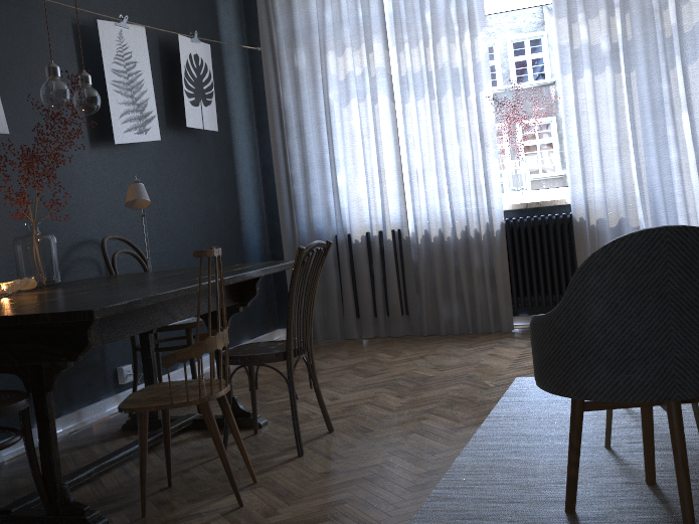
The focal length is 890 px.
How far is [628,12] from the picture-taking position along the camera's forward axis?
5.44 meters

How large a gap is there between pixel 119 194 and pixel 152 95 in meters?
0.64

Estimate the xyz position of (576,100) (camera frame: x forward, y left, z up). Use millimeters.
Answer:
(5584, -1426, 1016)

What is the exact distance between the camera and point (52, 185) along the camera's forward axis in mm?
4368

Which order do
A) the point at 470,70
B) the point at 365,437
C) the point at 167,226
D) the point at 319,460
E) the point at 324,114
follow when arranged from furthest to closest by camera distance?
the point at 324,114, the point at 470,70, the point at 167,226, the point at 365,437, the point at 319,460

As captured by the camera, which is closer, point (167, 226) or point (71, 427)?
point (71, 427)

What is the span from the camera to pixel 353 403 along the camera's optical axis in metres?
4.27

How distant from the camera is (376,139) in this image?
6069 millimetres

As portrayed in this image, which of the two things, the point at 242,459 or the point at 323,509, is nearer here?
the point at 323,509

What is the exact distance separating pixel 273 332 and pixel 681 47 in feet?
11.0

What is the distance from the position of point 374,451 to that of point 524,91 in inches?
136

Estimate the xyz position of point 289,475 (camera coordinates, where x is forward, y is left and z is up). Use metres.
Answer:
(3.23, 0.22, -0.77)

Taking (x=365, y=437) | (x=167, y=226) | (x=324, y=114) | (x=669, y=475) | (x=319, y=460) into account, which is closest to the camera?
(x=669, y=475)

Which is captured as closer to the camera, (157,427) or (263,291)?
(157,427)

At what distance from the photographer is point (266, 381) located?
199 inches

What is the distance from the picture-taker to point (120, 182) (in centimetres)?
491

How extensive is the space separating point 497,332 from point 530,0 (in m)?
2.26

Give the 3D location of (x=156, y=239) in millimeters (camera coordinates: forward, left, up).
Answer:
(5213, 1132, 130)

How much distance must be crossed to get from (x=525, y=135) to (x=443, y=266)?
1.04 m

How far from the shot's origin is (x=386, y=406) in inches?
163

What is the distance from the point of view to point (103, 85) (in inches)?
190

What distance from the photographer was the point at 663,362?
2.31 m

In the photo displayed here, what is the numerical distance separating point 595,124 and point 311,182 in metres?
1.98
